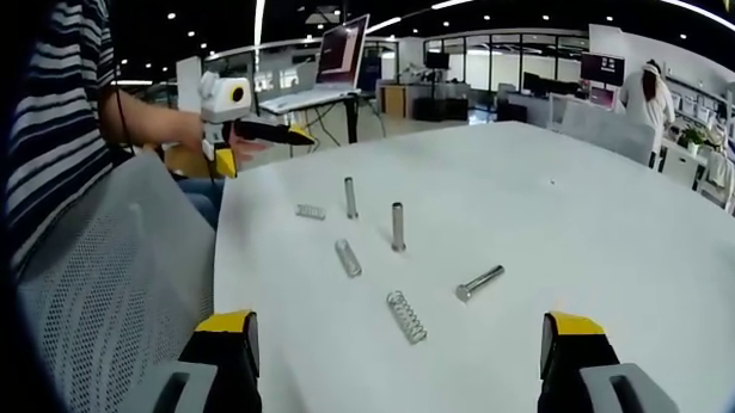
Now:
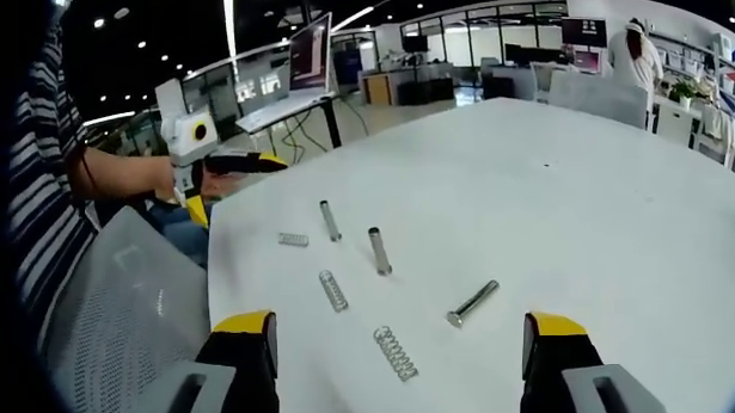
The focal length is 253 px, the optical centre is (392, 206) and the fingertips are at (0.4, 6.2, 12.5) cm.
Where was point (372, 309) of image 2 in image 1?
[385, 278]
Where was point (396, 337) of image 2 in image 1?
[407, 302]
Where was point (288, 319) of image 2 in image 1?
[300, 280]
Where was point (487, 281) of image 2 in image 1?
[494, 265]
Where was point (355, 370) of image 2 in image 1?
[365, 330]
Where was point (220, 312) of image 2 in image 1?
[227, 270]
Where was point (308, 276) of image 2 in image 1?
[323, 245]
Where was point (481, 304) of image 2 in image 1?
[487, 284]
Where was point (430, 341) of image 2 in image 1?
[439, 310]
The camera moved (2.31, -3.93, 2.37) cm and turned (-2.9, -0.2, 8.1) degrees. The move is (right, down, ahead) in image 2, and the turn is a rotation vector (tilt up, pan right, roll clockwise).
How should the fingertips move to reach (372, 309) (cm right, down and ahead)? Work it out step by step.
Same point in image 1: (385, 278)
Lens distortion: too large to triangulate
Estimated depth ≈ 23.0 cm
Right of the camera ≈ -1.9 cm
Down from the camera ≈ 10.0 cm
From the fingertips = (right, down, depth) − fingertips = (-1.9, 10.0, 23.0) − (0.4, 6.2, 12.5) = (-2.3, 3.8, 10.5) cm
Would the fingertips close on that exact spot? no
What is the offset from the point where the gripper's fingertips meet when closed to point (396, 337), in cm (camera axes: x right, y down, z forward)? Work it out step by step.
Same point in image 1: (407, 302)
Lens distortion: too large to triangulate
Estimated depth ≈ 20.0 cm
Right of the camera ≈ 0.3 cm
Down from the camera ≈ 11.5 cm
From the fingertips = (right, down, depth) − fingertips = (0.3, 11.5, 20.0) − (0.4, 6.2, 12.5) = (-0.1, 5.3, 7.5) cm
Would the fingertips close on that exact spot? no
